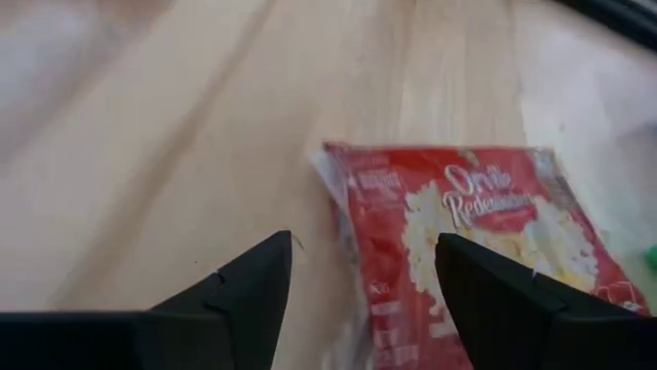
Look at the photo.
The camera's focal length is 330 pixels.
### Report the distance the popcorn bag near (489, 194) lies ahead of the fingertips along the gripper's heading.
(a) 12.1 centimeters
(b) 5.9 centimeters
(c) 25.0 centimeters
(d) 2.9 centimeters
b

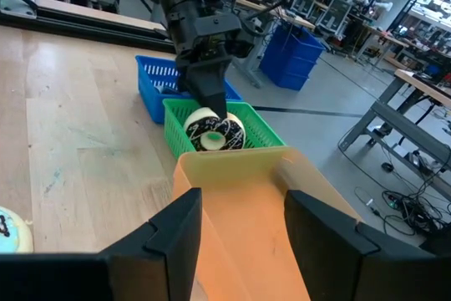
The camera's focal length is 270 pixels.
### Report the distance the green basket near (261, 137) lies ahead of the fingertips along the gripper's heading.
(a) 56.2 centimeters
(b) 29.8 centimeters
b

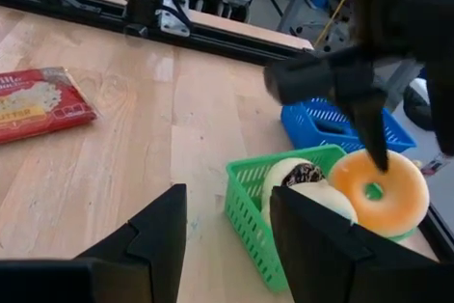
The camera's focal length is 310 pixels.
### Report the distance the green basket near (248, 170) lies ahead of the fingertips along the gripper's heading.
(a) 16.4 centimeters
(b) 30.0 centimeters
a

